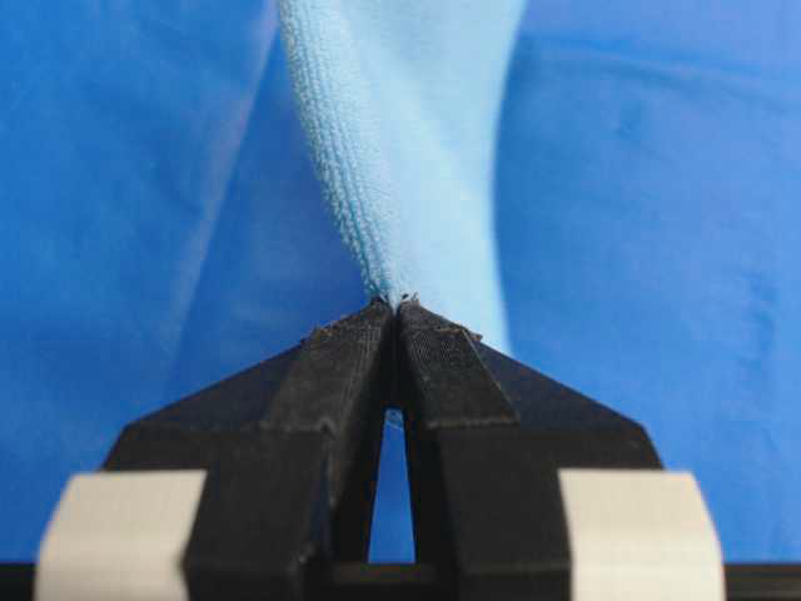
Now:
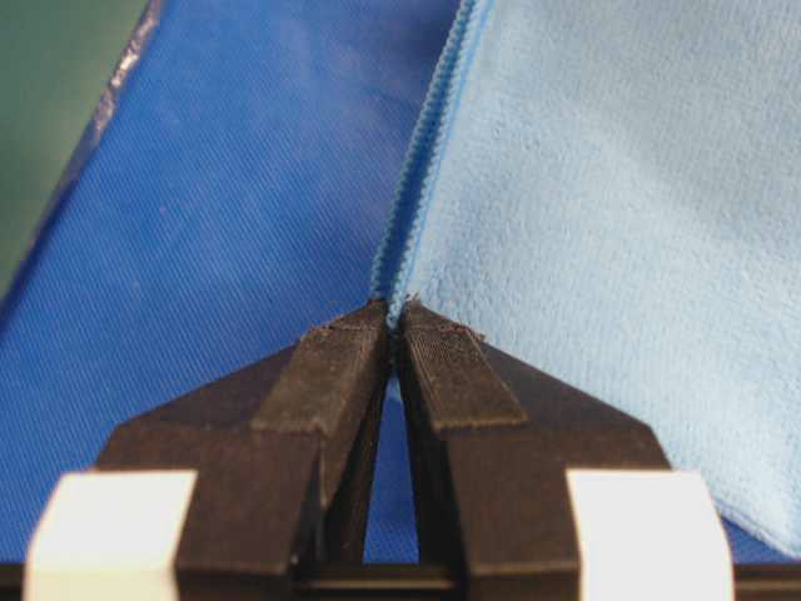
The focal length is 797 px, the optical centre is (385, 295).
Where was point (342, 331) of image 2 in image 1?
on the gripper
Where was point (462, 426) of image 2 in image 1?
on the gripper
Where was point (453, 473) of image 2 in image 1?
on the gripper
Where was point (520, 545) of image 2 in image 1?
on the gripper
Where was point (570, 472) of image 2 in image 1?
on the gripper
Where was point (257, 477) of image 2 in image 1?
on the gripper
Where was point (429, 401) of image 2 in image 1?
on the gripper
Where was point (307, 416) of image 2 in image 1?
on the gripper
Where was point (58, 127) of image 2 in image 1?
out of view
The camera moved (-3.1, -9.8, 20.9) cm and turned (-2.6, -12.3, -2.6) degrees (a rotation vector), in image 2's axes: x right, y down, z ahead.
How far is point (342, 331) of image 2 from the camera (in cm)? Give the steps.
In image 1: it moves with the camera, so can't triangulate
Estimated depth: about 13.8 cm
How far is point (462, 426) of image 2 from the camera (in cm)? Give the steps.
In image 1: it moves with the camera, so can't triangulate
Estimated depth: about 9.2 cm
